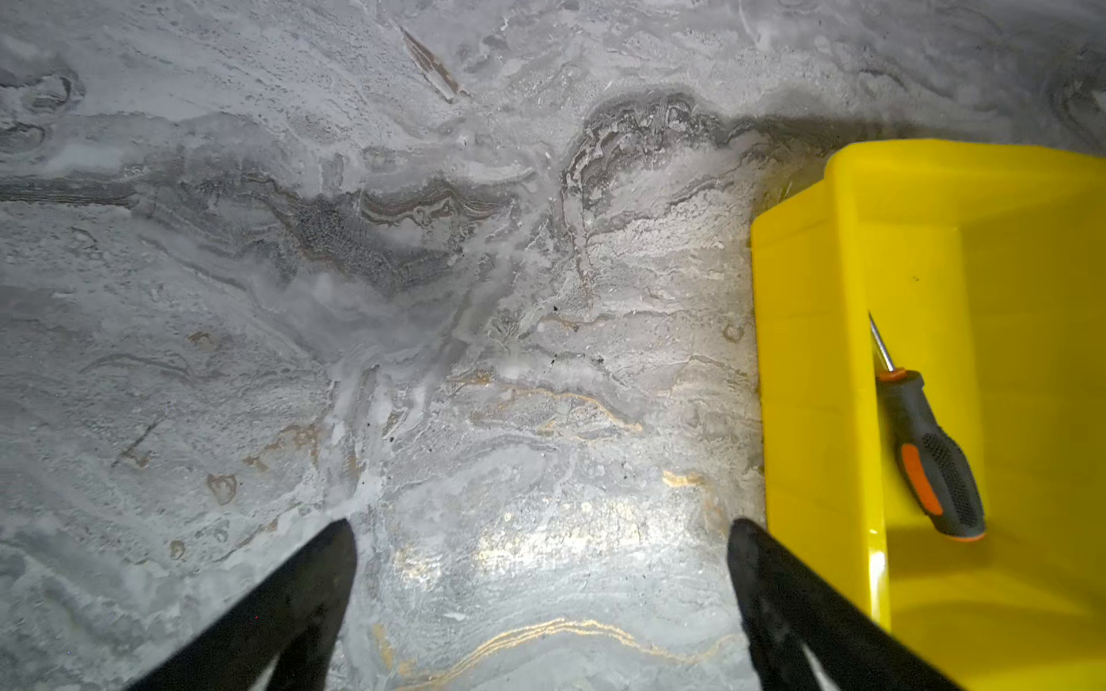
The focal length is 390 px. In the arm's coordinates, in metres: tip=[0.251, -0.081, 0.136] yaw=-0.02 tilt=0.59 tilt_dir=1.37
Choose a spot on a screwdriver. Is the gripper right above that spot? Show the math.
Screwdriver: pixel (931, 459)
Going straight down, the gripper lands at: (516, 451)
Error right in the image ~ 0.243 m
Error up in the image ~ -0.008 m
Image right, in the arm's axes = (cos(yaw), sin(yaw)) = (cos(-0.02), sin(-0.02)) = (1.000, -0.020)
Image up, in the arm's axes = (-sin(yaw), cos(yaw)) = (0.020, 1.000)
Move = error right * image right + error up * image up = 0.243 * (1.000, -0.020) + (-0.008) * (0.020, 1.000) = (0.243, -0.013) m
New position = tip + move = (0.251, -0.081) + (0.243, -0.013) = (0.494, -0.094) m
Distance to move = sqrt(0.243**2 + (-0.013)**2) = 0.243 m
Lined up (within 0.02 m)? 0.243 >= 0.02, so no
